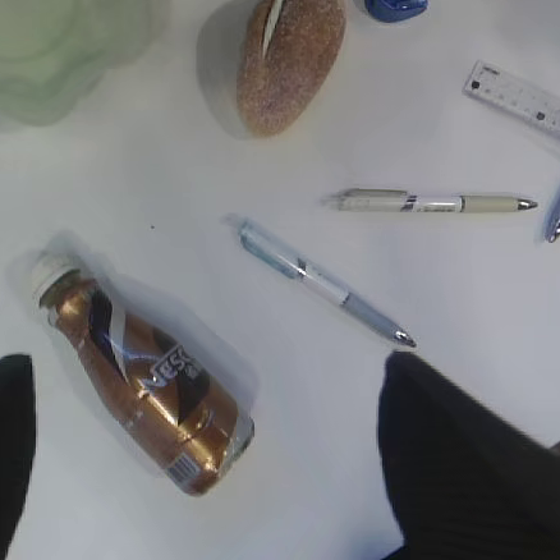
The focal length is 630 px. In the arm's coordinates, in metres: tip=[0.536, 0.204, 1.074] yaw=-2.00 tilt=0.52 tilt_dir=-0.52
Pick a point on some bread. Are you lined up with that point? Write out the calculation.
Bread: pixel (295, 26)
Where the gripper would land: (179, 350)
Gap right in the image ~ 0.069 m
Gap up in the image ~ 0.197 m
Image right, in the arm's axes = (cos(yaw), sin(yaw)) = (cos(-2.00), sin(-2.00)) = (-0.416, -0.909)
Image up, in the arm's axes = (-sin(yaw), cos(yaw)) = (0.909, -0.416)
Move = gap right * image right + gap up * image up = 0.069 * (-0.416, -0.909) + 0.197 * (0.909, -0.416) = (0.150, -0.145) m
Target = tip + move = (0.536, 0.204) + (0.150, -0.145) = (0.686, 0.059) m
Length of the move = sqrt(0.150**2 + (-0.145)**2) = 0.209 m
Lined up (within 0.02 m)? 0.209 >= 0.02, so no
